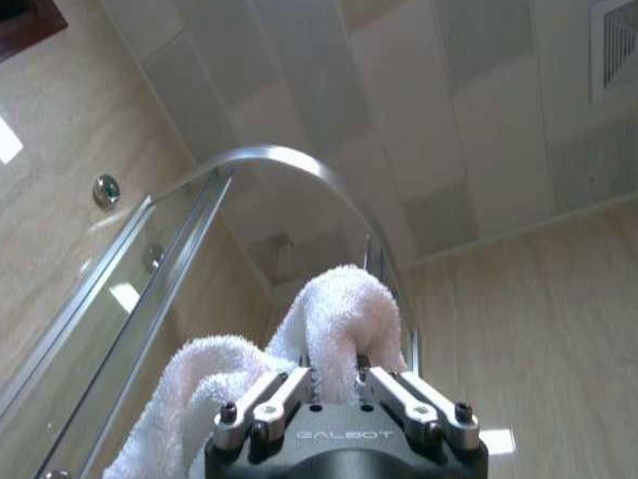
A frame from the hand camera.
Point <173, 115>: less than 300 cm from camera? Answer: yes
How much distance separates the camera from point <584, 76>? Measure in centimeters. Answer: 130.0 cm
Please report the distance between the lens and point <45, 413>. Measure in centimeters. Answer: 99.1 cm
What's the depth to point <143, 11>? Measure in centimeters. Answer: 145.5 cm
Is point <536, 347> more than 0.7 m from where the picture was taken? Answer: yes
